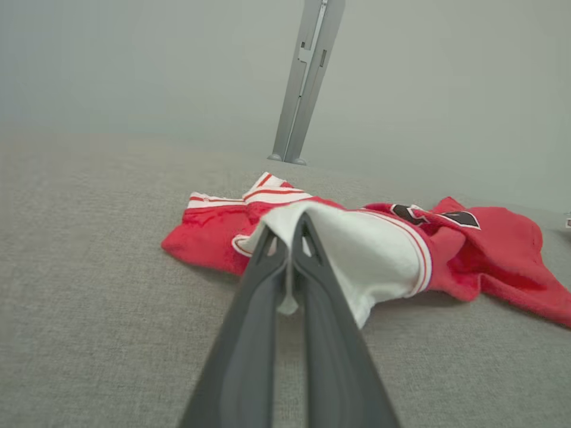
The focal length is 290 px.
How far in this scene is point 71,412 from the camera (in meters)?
0.143

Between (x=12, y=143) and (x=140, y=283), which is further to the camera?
(x=12, y=143)

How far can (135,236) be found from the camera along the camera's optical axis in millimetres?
238

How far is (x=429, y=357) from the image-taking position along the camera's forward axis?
0.706 feet

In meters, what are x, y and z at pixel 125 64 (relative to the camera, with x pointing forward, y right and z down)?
(0.593, -0.340, -0.319)

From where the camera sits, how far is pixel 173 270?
0.221 metres

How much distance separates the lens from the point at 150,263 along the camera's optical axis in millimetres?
220

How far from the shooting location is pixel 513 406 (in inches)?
7.94

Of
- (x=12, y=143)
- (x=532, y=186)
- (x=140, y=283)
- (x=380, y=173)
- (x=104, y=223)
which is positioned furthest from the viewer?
(x=532, y=186)

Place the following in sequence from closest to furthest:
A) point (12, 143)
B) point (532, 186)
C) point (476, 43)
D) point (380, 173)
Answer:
point (12, 143), point (476, 43), point (380, 173), point (532, 186)

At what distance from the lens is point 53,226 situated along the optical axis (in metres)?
0.229

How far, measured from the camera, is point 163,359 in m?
0.172

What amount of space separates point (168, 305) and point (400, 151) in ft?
2.383

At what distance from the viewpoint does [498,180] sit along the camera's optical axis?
853 millimetres

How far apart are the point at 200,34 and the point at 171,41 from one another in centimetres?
6.4

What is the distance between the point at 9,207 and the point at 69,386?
0.578ft

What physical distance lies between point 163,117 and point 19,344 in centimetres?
60.6

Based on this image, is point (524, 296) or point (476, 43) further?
point (476, 43)

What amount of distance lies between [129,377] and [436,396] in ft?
0.635

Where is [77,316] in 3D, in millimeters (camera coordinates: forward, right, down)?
(178, -130, 65)

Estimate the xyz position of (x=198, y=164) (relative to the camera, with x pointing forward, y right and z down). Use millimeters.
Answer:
(360, -108, -63)

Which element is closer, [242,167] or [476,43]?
[242,167]

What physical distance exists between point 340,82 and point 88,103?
0.574 meters
